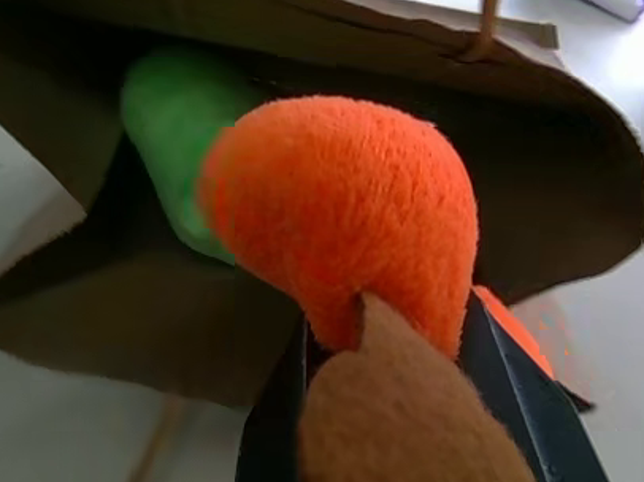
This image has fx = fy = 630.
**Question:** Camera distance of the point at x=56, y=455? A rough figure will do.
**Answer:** Around 8 in.

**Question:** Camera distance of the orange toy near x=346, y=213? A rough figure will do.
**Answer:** Around 3 in.

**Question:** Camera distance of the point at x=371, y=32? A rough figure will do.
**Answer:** Around 6 in.

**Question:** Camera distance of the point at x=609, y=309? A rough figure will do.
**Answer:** Around 11 in.

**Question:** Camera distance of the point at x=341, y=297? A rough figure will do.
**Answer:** Around 3 in.

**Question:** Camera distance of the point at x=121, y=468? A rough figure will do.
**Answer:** Around 8 in.

